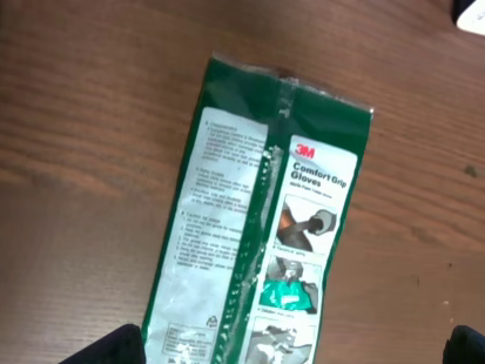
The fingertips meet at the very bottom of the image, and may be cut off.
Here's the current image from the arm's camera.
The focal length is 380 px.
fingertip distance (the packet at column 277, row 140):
21.6 cm
